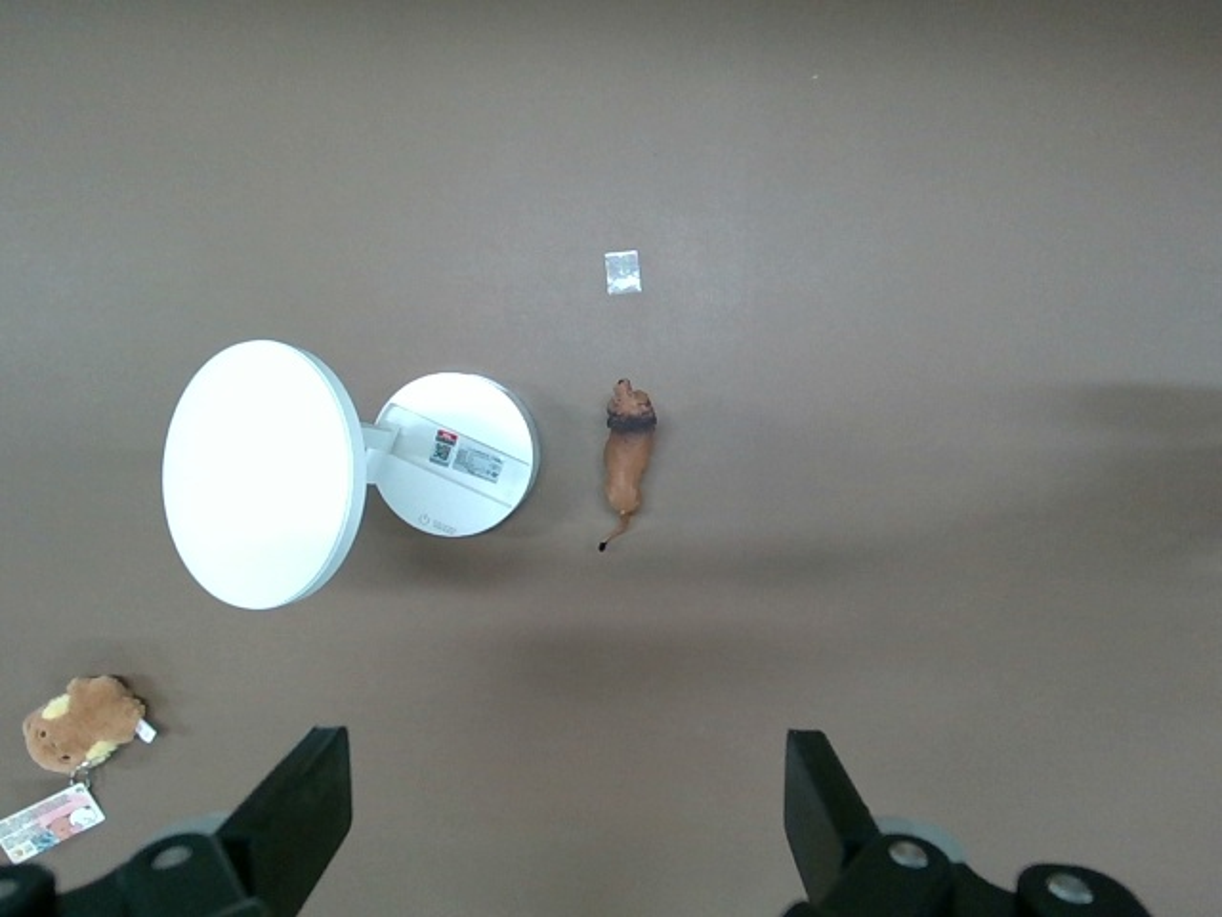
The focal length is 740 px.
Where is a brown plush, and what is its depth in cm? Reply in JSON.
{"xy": [79, 726], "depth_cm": 55.6}
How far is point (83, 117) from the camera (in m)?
0.539
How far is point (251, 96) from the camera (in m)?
0.533
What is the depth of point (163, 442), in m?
0.562
